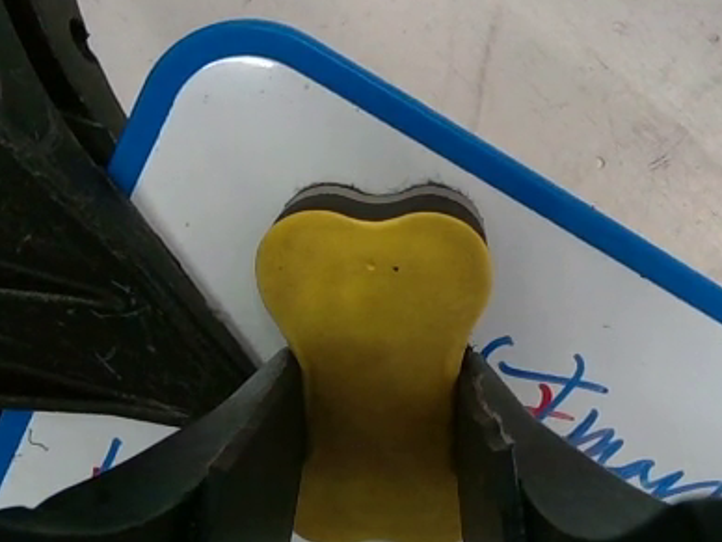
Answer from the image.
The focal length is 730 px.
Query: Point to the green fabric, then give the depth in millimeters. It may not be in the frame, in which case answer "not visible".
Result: not visible
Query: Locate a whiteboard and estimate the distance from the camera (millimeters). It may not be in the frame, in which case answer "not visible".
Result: <693, 390>, 147 mm
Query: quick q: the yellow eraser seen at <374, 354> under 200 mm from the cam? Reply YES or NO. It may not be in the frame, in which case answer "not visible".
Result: YES
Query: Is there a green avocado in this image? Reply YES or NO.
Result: NO
